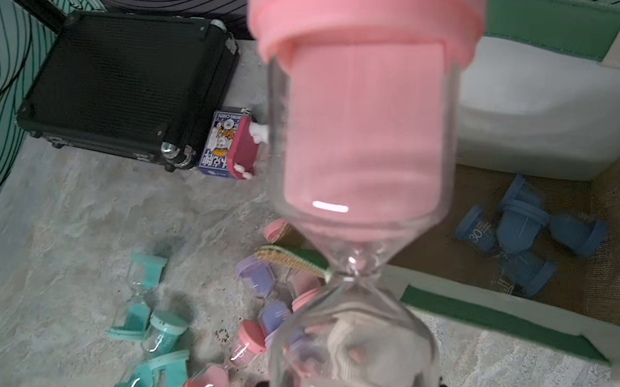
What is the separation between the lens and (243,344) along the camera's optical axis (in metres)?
0.400

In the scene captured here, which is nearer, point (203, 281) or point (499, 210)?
point (499, 210)

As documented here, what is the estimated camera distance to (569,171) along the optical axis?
1.012 feet

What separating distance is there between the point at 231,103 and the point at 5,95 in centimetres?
46.2

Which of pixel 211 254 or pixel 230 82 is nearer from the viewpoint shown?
pixel 211 254

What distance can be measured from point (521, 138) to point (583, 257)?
0.490ft

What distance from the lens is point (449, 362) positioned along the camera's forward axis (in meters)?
0.331

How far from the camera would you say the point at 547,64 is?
0.643 ft

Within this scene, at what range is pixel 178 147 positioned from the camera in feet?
1.535

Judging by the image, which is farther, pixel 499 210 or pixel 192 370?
pixel 192 370

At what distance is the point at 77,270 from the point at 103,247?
4.7 cm

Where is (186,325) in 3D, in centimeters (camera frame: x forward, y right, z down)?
(42.1, -15.2, 15.7)

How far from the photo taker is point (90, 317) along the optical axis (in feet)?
1.553

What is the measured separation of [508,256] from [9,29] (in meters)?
0.895

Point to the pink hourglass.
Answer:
[361, 132]

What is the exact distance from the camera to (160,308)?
44.9 centimetres

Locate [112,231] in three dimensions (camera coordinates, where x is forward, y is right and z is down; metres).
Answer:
(0.508, -0.282, 0.054)

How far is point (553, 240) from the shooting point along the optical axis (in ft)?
1.056
